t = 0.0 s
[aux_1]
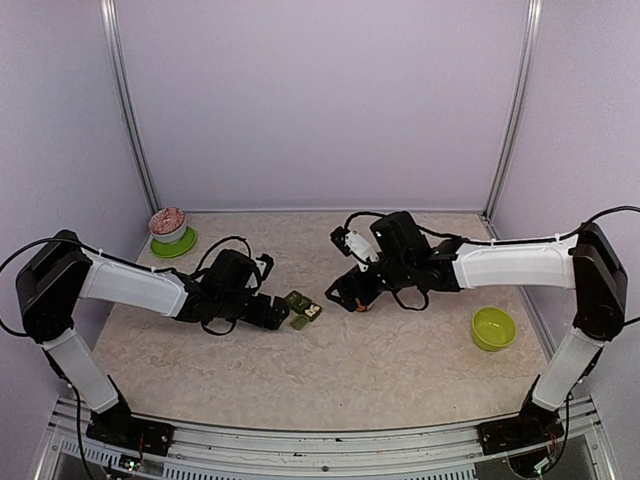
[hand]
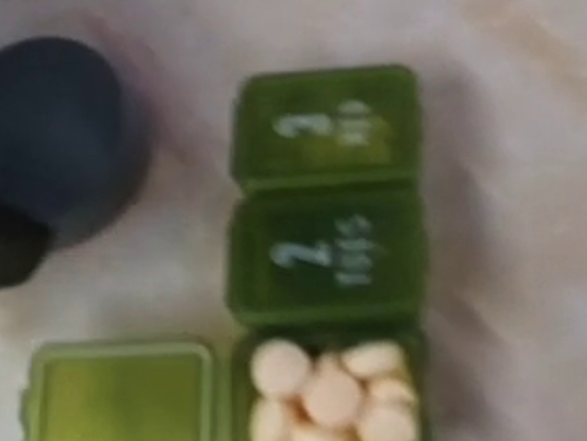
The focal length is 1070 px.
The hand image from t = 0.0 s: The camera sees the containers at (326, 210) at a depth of 22 cm.
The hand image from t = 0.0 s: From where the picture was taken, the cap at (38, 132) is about 25 cm away.
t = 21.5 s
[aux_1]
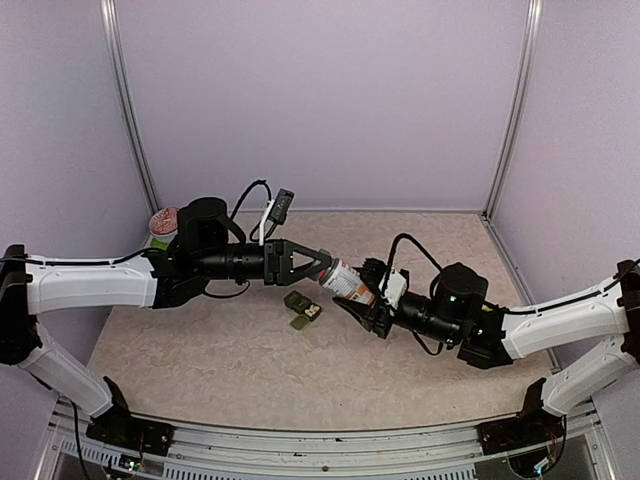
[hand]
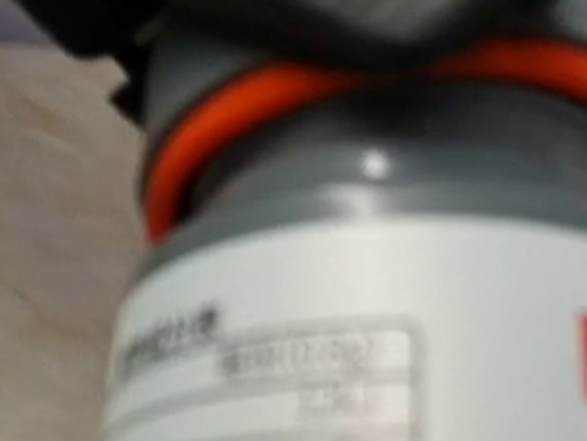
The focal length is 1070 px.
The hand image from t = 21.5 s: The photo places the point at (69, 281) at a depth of 51 cm.
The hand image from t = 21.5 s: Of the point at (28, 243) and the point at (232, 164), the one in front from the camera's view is the point at (232, 164).
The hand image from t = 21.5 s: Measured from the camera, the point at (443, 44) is 7 cm away.
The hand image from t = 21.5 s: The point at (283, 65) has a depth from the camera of 8 cm.
